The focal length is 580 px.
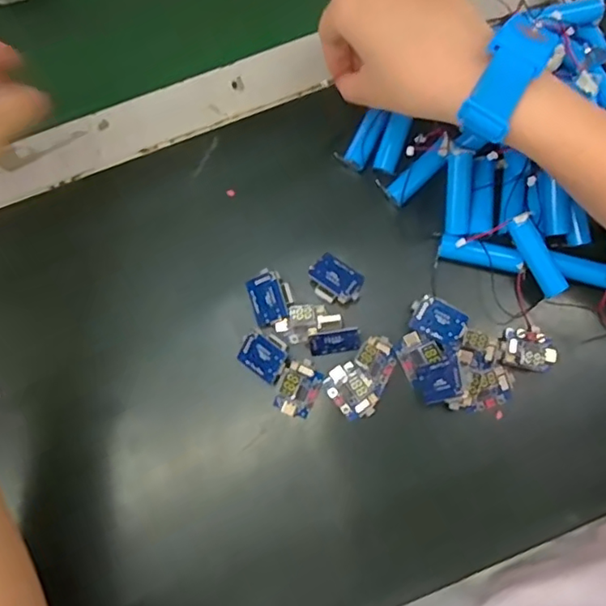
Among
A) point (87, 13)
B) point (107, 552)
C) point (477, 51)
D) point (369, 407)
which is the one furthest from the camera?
point (87, 13)

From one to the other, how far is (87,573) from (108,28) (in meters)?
0.469

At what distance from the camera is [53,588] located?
0.352m

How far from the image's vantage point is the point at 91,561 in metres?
0.373

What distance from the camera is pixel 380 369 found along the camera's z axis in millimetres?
340

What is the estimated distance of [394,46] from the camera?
0.280m

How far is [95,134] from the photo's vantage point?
386 mm

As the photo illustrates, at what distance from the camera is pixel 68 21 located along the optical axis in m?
0.530

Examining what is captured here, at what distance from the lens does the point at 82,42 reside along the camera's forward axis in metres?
0.541

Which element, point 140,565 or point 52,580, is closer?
point 52,580

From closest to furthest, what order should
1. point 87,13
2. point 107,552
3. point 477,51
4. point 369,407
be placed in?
point 477,51, point 369,407, point 107,552, point 87,13

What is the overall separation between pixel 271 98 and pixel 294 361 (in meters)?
0.175

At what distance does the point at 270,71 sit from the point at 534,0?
18.4 cm

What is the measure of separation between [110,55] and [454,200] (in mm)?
393

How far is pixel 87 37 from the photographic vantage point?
54.3cm

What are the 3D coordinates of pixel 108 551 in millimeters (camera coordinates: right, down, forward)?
(-125, 160, 383)

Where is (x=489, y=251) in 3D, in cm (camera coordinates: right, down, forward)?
(11.3, -3.1, 34.1)

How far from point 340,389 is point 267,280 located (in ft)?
0.255

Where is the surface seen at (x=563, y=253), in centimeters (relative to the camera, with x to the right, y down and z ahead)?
(15.8, -3.0, 34.0)

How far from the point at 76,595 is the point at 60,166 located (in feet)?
0.875

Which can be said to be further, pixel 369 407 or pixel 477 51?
pixel 369 407

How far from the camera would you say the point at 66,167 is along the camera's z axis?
38.1 cm
